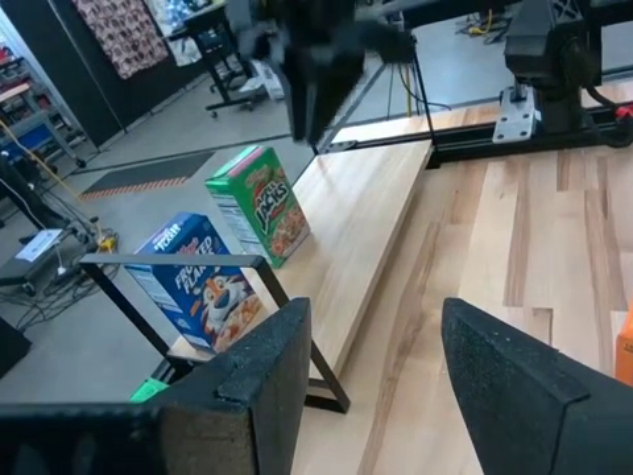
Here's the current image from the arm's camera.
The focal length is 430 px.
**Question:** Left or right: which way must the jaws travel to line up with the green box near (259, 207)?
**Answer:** I'd say left.

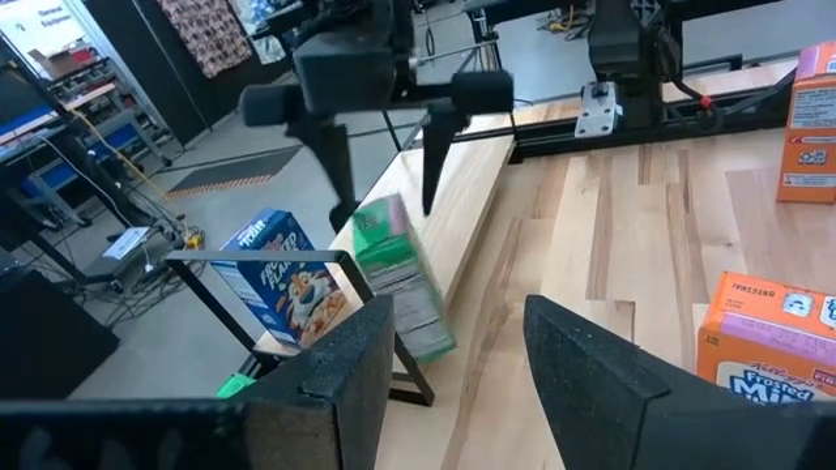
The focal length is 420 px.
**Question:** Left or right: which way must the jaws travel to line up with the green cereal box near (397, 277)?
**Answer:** I'd say left.

